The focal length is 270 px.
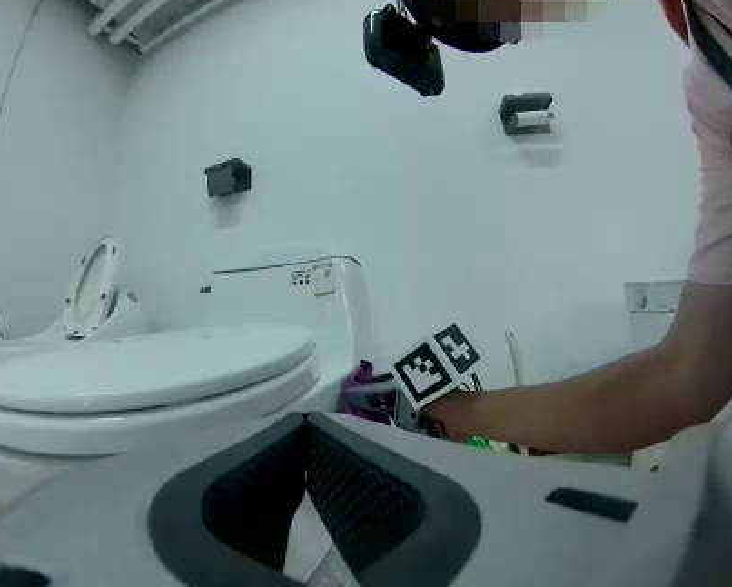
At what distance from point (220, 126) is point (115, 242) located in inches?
29.55

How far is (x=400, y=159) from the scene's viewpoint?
0.906m

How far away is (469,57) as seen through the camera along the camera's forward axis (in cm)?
86.9

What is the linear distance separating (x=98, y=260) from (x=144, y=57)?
6.483ft

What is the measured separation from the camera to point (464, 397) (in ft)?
1.034

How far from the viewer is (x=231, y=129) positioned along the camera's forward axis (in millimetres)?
1043

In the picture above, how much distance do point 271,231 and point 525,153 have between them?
94.7 cm

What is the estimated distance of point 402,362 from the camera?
0.325m

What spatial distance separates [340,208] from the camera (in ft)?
3.074

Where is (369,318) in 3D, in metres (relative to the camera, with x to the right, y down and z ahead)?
(0.010, 0.063, 0.680)

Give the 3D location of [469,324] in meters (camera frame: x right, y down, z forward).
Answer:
(0.320, 0.095, 0.850)

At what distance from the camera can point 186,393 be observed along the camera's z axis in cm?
16.4

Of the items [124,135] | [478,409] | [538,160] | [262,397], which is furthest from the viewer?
[124,135]

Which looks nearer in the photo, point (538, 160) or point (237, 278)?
point (237, 278)

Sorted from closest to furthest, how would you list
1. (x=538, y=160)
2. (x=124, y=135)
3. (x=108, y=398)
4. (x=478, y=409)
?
(x=108, y=398) → (x=478, y=409) → (x=538, y=160) → (x=124, y=135)

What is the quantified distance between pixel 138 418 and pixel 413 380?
0.272 meters

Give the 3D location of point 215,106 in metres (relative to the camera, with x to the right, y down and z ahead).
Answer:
(-0.723, -0.968, 1.073)

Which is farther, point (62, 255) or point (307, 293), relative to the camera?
point (62, 255)

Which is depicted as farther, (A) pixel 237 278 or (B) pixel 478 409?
(A) pixel 237 278

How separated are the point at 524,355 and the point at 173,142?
1.836m

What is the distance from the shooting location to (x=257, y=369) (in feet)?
0.755

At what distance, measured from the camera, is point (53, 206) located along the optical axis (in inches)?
33.68

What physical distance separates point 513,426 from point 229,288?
634 millimetres
